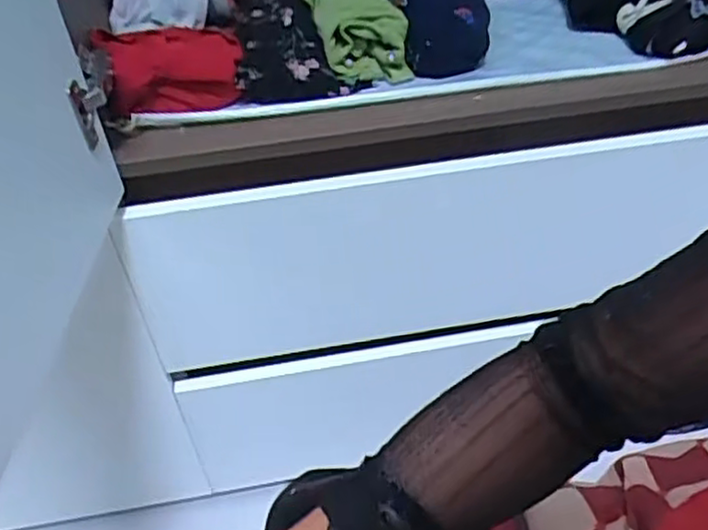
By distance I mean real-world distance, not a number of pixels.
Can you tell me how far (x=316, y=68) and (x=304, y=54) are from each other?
0.019m

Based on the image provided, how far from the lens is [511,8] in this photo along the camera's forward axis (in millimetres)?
921

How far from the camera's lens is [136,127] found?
73.9cm

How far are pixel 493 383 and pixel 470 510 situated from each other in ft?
0.207

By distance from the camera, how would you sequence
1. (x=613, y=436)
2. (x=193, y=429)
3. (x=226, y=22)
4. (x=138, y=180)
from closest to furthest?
(x=613, y=436)
(x=138, y=180)
(x=226, y=22)
(x=193, y=429)

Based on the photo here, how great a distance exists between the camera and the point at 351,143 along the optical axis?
2.408 ft

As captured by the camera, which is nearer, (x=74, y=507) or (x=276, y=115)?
(x=276, y=115)

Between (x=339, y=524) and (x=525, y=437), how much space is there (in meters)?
0.099

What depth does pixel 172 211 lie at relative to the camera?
73.7 centimetres

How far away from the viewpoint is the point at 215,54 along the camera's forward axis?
0.755m

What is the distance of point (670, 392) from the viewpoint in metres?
0.295

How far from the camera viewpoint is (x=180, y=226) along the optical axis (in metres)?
0.754

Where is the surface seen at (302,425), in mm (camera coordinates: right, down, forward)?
(-70, 219, 974)

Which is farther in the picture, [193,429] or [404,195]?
[193,429]

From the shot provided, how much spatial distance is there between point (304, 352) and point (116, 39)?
0.416 metres

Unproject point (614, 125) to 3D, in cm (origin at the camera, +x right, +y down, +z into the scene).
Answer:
(27.7, -14.8, 75.7)

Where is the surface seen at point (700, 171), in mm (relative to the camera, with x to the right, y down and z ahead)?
(388, -104, 795)

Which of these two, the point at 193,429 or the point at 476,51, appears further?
the point at 193,429

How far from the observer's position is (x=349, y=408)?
3.185 feet

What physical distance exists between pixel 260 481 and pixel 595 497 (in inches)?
26.58

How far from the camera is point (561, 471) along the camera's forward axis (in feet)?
1.172

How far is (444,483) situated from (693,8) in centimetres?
62.7

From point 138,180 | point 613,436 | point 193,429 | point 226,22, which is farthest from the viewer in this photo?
point 193,429
